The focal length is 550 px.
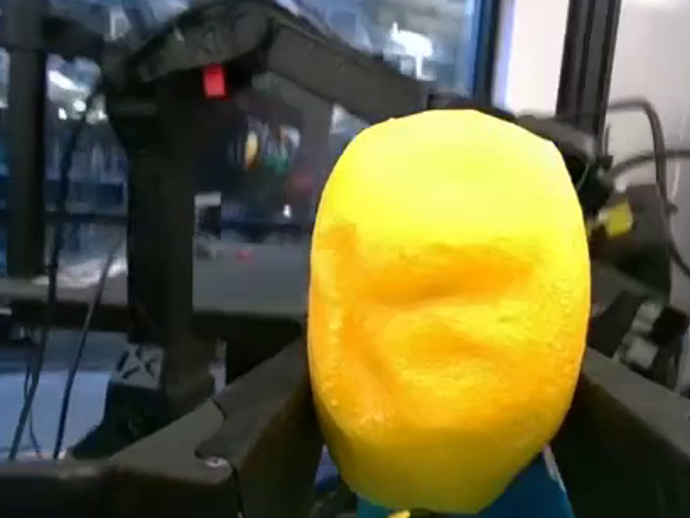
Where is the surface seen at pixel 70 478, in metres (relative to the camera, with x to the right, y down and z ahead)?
(-0.017, 0.014, 0.036)

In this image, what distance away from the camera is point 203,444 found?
6.3cm

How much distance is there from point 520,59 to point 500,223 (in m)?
2.867

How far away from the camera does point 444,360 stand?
0.076 m

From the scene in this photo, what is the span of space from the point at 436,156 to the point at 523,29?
288.7cm

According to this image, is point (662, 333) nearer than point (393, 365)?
No

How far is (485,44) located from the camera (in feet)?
10.932

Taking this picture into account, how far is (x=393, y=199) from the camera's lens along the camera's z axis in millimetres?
79

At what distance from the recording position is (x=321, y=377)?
0.274ft

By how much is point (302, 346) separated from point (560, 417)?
1.71 inches

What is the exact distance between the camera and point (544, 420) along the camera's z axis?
0.078 meters

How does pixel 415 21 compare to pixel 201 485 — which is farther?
pixel 415 21

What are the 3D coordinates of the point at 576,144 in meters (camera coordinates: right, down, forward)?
(0.118, -0.059, 0.270)

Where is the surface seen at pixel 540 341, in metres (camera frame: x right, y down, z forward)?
(0.028, 0.012, 0.076)

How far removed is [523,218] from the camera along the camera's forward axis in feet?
0.250

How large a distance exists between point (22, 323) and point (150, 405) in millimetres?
496

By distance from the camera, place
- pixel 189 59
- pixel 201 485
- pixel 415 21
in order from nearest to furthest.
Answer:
pixel 201 485 < pixel 189 59 < pixel 415 21

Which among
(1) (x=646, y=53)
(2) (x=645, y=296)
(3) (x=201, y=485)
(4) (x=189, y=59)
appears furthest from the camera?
(1) (x=646, y=53)

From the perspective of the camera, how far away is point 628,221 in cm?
30.2

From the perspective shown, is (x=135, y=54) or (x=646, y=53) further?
(x=646, y=53)

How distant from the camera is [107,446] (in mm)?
429

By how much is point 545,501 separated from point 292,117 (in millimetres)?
869

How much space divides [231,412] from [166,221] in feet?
1.218
